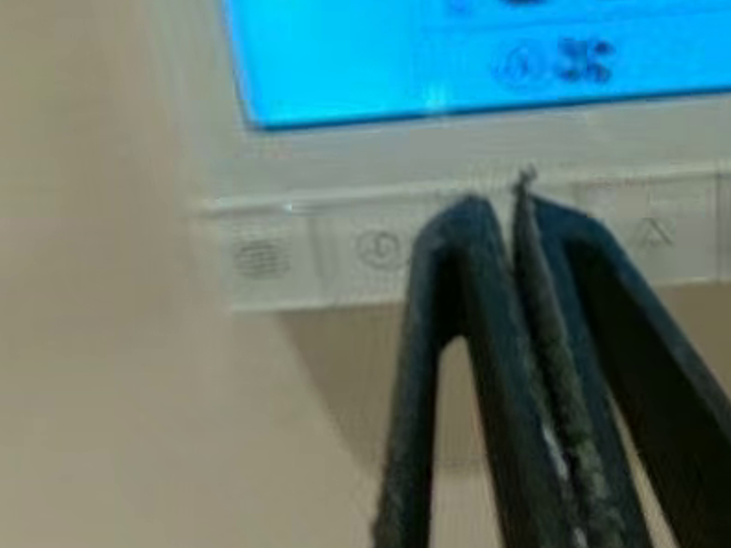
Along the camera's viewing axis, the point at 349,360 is 17 centimeters out.
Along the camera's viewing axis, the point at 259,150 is 14 centimeters out.
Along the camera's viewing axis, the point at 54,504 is 20 centimeters out.
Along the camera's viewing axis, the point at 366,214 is 14 centimeters out.
